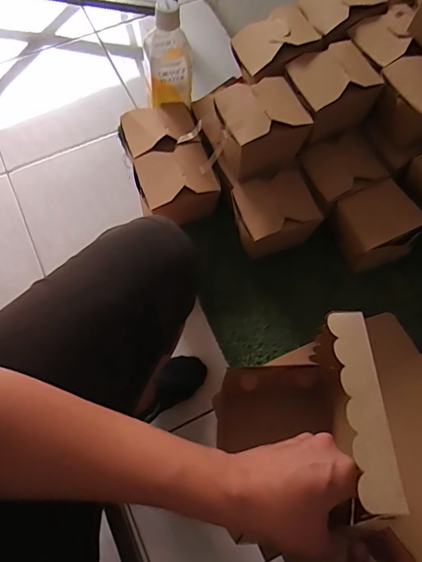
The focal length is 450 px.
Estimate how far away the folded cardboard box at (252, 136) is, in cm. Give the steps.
Edges: (215, 156), (306, 110)
True size ~ 12.9 cm
Size in pixels = sqrt((306 - 215)**2 + (156 - 110)**2) = 102 px
Depth = focal length * true size / size in pixels = 450 * 12.9 / 102 = 56.9 cm
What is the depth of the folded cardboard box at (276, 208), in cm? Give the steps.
Edges: (236, 225), (314, 201)
True size ~ 10.9 cm
Size in pixels = sqrt((314 - 236)**2 + (225 - 201)**2) = 82 px
Depth = focal length * true size / size in pixels = 450 * 10.9 / 82 = 59.8 cm
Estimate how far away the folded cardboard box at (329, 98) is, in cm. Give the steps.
Edges: (303, 101), (377, 73)
True size ~ 10.4 cm
Size in pixels = sqrt((377 - 303)**2 + (101 - 73)**2) = 79 px
Depth = focal length * true size / size in pixels = 450 * 10.4 / 79 = 59.2 cm
